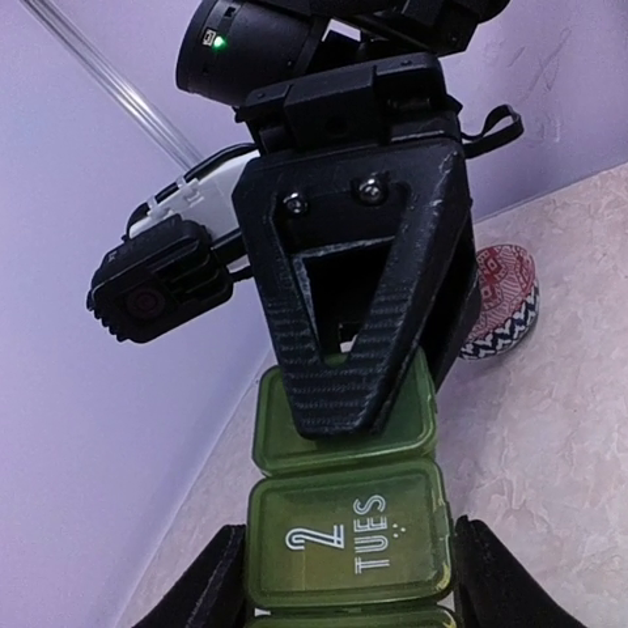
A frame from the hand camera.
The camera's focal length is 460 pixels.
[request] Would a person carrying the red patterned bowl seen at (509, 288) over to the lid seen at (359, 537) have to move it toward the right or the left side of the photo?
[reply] left
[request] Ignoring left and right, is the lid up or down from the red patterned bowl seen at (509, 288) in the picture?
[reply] down
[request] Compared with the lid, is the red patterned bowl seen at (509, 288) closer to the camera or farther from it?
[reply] farther
